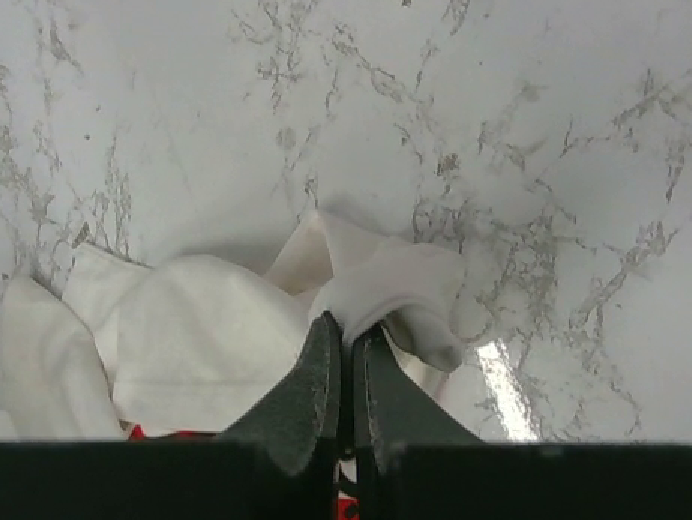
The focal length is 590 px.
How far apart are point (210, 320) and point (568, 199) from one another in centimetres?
19.6

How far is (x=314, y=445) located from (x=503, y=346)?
22.1 cm

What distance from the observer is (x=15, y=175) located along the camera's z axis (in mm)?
458

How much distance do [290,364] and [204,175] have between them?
0.140 meters

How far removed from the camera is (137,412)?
1.170 ft

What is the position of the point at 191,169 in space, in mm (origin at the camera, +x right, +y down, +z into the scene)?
(-96, -56, 366)

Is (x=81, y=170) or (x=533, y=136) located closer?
(x=533, y=136)

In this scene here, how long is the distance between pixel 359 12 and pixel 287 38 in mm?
46

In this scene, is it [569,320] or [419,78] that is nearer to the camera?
[569,320]

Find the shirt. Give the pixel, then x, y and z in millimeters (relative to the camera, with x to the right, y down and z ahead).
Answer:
(201,341), at (-80, 46, 329)

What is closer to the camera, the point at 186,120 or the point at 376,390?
the point at 376,390

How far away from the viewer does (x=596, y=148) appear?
0.816 feet

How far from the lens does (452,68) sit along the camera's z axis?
0.276 metres

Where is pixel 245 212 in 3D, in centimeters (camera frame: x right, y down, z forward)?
(-5.9, -2.8, 34.8)

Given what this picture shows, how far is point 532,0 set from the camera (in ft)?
0.837

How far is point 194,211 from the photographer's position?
0.368m

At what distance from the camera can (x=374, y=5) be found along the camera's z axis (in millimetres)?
293

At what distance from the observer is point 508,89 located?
265 mm
